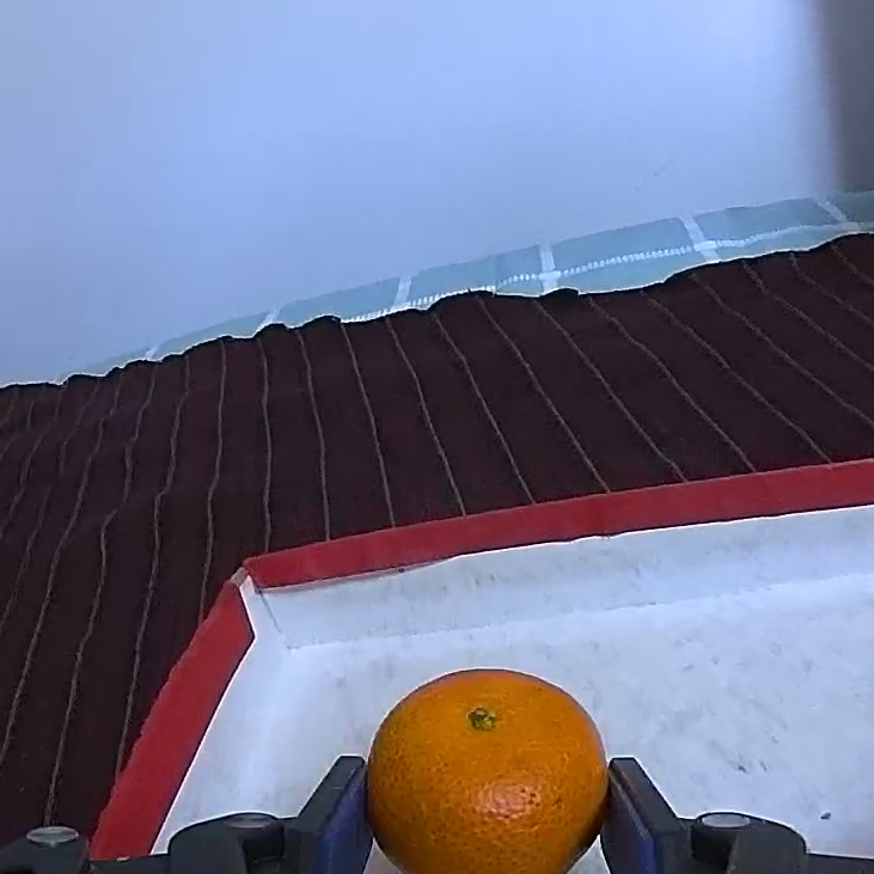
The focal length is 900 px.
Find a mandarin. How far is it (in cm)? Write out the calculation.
Pixel: (487, 786)
Edge pixels: (368, 787), (606, 787)
Apparent size = 606 - 368 = 238 px
Real size: about 3.8 cm
Distance from the camera = focal length * real size / apparent size = 900 * 3.8 / 238 = 14.4 cm
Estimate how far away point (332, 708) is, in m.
0.246
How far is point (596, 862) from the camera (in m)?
0.189
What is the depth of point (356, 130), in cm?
73.1
